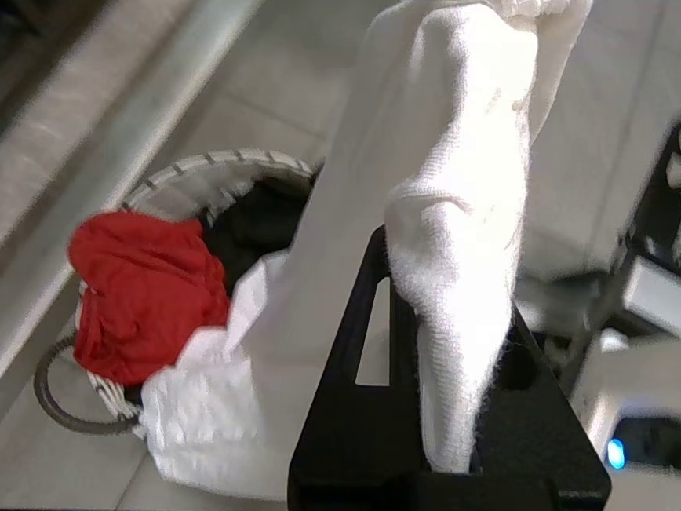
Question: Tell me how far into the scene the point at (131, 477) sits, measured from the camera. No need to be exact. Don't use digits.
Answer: eighty-seven centimetres

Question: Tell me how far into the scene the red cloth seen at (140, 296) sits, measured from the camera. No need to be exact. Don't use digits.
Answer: fifty-eight centimetres

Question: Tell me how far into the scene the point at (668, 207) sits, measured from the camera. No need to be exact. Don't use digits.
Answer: fifty-three centimetres

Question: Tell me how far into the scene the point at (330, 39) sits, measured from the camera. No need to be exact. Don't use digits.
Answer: one hundred fifteen centimetres

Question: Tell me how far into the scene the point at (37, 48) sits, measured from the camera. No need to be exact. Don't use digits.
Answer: seventy-three centimetres

